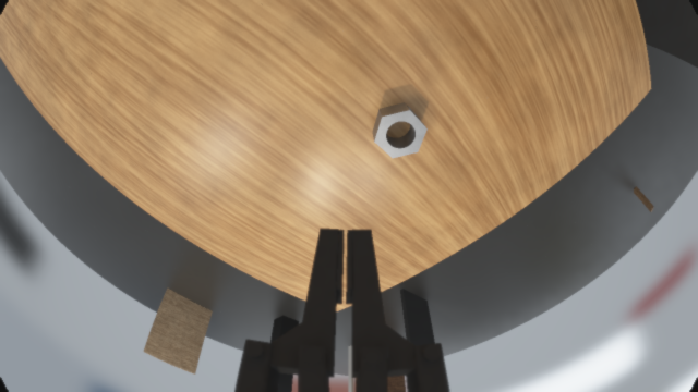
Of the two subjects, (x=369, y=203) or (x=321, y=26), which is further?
(x=369, y=203)

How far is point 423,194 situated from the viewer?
252 millimetres

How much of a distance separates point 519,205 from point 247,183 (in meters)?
0.330

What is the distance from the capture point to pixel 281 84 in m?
0.180

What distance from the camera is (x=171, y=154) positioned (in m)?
0.217

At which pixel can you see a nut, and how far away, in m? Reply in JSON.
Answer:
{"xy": [399, 143], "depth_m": 0.203}

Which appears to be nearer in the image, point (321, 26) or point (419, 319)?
point (321, 26)

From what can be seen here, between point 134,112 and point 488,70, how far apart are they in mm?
351

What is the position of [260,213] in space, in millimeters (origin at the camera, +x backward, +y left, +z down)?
(-270, 103, 21)

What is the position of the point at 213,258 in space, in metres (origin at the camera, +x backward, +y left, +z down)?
(-1.647, 1.049, 0.485)

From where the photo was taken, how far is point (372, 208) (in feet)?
0.867

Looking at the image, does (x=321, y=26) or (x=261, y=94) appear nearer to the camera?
(x=321, y=26)

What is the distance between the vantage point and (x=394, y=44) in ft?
0.523

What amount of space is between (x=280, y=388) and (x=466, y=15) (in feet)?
8.329

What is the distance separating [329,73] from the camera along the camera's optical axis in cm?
17.5

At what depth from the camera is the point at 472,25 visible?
0.144 m

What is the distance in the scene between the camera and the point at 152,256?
1714 mm

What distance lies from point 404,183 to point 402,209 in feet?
0.118
